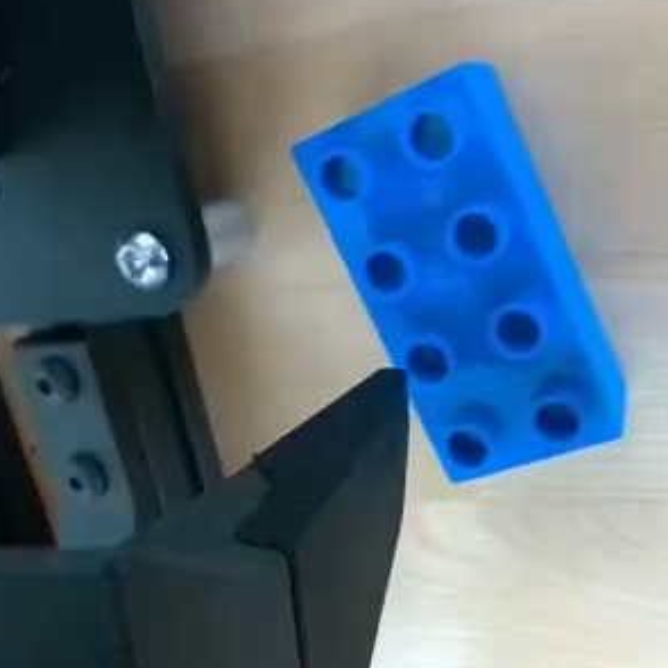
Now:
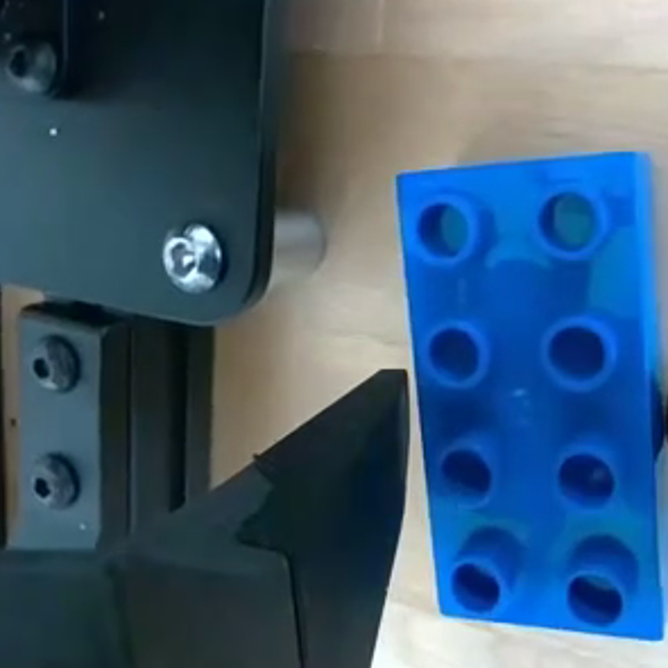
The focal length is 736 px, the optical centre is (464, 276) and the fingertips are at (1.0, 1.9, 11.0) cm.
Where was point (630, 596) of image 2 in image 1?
[584, 411]
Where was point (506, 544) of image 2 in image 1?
[480, 410]
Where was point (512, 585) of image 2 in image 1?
[495, 439]
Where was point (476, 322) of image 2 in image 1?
[392, 242]
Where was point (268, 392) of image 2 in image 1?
[241, 355]
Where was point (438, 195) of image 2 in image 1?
[328, 152]
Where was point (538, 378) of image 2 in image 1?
[452, 266]
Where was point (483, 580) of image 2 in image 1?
[472, 444]
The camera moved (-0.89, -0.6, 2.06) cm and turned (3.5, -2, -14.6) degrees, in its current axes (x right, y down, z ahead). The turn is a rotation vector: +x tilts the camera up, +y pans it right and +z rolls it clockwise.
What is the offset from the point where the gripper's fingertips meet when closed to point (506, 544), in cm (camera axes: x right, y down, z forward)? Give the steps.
Same point in image 1: (480, 410)
Lens distortion: small
Without the rotation = (480, 410) rotated by (-3.5, 2, 14.6) degrees = (465, 460)
Disparity in y = 460 - 544 = -84 px
Pixels from centre = 460 - 276 = 184 px
Depth = (focal length * move down - pixels from centre * move ahead) / disparity = (736 * (-0.6) - 184 * 2.06) / (-84) = (-441.6 - 379.04) / (-84) = -820.64 / (-84) = 9.8 cm
Right of the camera = (x - centre x) * depth / focal length = (506 - 464) * 9.8 / 736 = 0.6 cm
Down from the camera = (y - centre y) * depth / focal length = (544 - 276) * 9.8 / 736 = 3.6 cm
Offset = (right, down, depth) - fingertips = (0.6, 3.6, 9.8) - (1.0, 1.9, 11.0) = (-0.4, 1.7, -1.2) cm
Would closing now pinch that exact spot? maybe
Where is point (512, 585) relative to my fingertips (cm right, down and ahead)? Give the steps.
Same point in image 1: (495, 439)
Lens distortion: small
Without the rotation = (495, 439) rotated by (-3.5, 2, 14.6) degrees = (473, 493)
Disparity in y = 493 - 585 = -92 px
Pixels from centre = 493 - 276 = 217 px
Depth = (focal length * move down - pixels from centre * move ahead) / disparity = (736 * (-0.6) - 217 * 2.06) / (-92) = (-441.6 - 447.02) / (-92) = -888.62 / (-92) = 9.7 cm
Right of the camera = (x - centre x) * depth / focal length = (512 - 464) * 9.7 / 736 = 0.6 cm
Down from the camera = (y - centre y) * depth / focal length = (585 - 276) * 9.7 / 736 = 4.1 cm
Offset = (right, down, depth) - fingertips = (0.6, 4.1, 9.7) - (1.0, 1.9, 11.0) = (-0.4, 2.2, -1.3) cm
Would closing now pinch that exact spot? maybe
